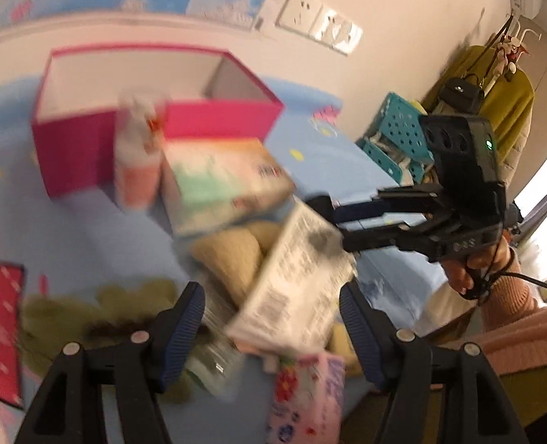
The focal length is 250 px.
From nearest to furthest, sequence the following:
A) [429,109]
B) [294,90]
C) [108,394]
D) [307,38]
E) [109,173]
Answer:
[108,394], [109,173], [307,38], [294,90], [429,109]

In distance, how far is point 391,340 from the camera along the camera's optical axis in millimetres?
71

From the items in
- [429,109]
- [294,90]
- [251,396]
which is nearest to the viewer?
[251,396]

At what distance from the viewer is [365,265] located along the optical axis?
0.307 metres

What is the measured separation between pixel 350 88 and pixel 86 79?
2.203ft

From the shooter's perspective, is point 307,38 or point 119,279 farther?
point 307,38

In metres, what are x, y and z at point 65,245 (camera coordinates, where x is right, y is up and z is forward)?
(-0.181, -0.020, 0.163)

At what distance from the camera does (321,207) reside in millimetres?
233

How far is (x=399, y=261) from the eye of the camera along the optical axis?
1.139 feet

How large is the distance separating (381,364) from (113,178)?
27.4 centimetres

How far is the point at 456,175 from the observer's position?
0.174 meters

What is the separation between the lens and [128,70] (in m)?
0.267

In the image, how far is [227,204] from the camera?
222 mm

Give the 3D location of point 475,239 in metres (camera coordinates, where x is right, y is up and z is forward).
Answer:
(0.142, -0.012, 0.134)

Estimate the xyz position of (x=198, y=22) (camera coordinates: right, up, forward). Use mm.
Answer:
(-121, 330, 303)

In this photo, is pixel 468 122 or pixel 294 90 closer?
pixel 468 122

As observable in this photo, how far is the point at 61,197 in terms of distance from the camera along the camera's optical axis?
18.6cm

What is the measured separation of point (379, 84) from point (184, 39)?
65.6 cm

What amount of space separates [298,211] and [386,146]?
830 millimetres

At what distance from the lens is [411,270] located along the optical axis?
0.347 meters

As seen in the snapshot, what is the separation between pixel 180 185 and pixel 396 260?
31.6 cm

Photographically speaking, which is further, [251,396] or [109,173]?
[109,173]

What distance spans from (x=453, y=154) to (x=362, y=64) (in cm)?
58.6
